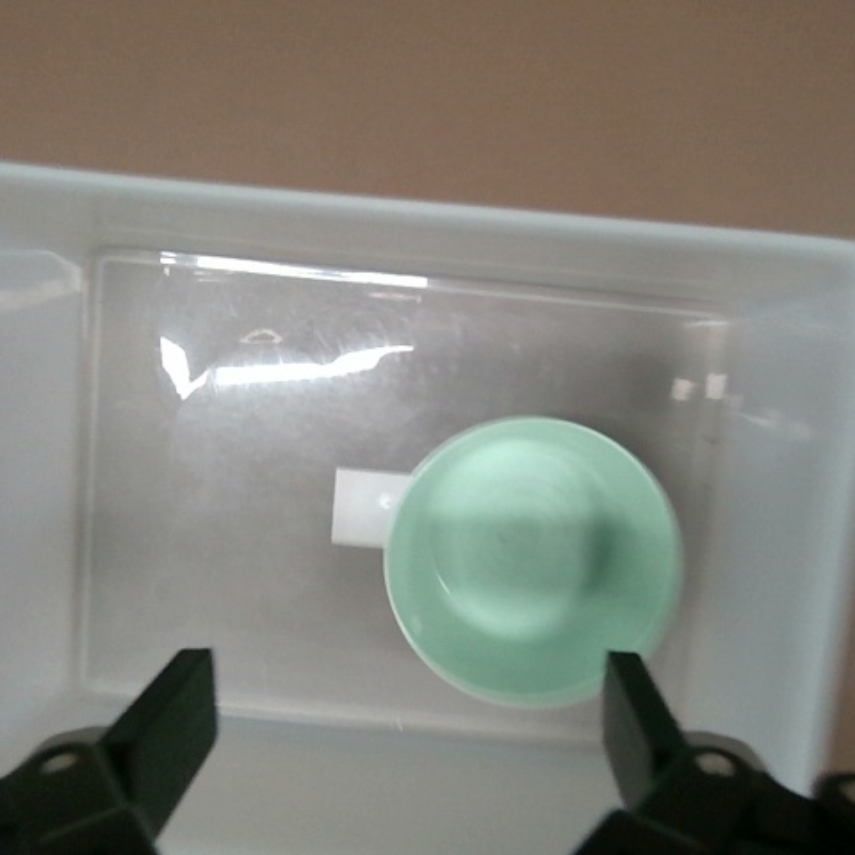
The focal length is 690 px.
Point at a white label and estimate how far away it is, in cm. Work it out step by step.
Position in the image: (357, 508)
Opposite edges: (365, 548), (373, 472)
Size in the image = sqrt((373 - 365)^2 + (548 - 472)^2) = 76 px
True size: about 3.7 cm
Distance = focal length * true size / size in the image = 690 * 3.7 / 76 = 33.6 cm
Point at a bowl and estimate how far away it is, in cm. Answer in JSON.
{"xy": [533, 554], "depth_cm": 33.0}
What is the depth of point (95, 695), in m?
0.334
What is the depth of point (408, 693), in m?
0.338
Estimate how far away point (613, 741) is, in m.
0.142
